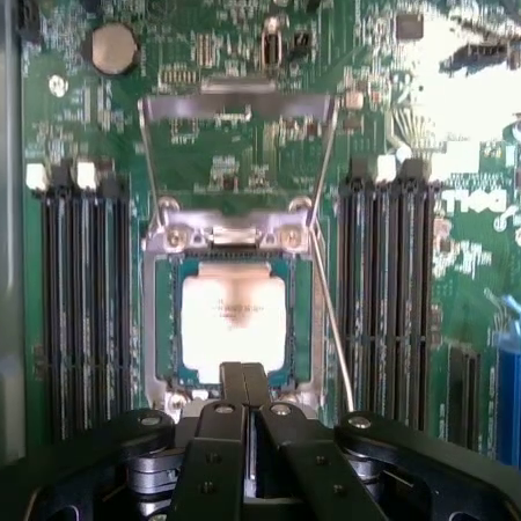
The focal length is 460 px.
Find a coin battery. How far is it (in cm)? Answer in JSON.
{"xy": [112, 46], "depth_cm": 18.6}
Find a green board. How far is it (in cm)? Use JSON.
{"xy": [182, 12], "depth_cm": 18.8}
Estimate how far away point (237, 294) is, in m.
0.185
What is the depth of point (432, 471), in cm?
8.7
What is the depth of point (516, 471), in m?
0.083
